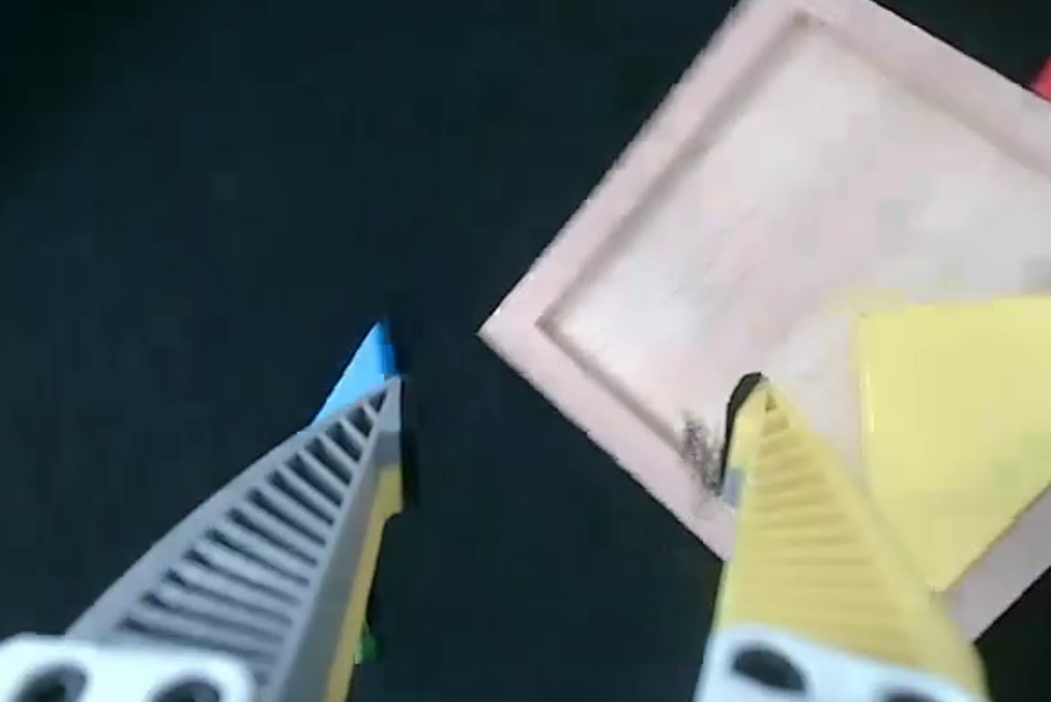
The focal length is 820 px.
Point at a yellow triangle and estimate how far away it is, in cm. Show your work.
Position in the image: (963, 412)
Edges: (949, 304), (968, 570)
Span in the image = √((968 − 949)² + (570 − 304)²) = 267 px
Physical span ≈ 5.6 cm
Distance = focal length × physical span / span in the image = 820 × 5.6 / 267 = 17.2 cm
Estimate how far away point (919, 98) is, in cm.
19.1
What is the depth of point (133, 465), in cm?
24.6
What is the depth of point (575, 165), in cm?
21.7
